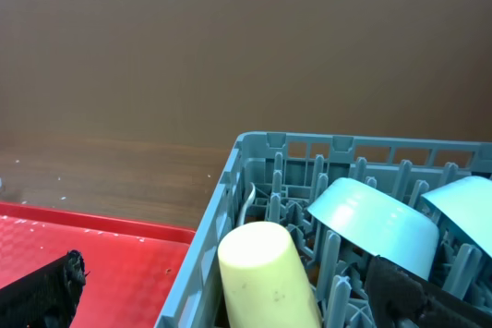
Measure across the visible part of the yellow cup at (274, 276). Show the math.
True span ≈ 6.4 cm
Endpoints: (222, 285), (305, 271)
Apparent span = √((305 − 222)² + (285 − 271)²) = 84 px
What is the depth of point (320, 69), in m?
0.554
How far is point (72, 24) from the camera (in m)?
0.636
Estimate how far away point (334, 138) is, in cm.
43.1
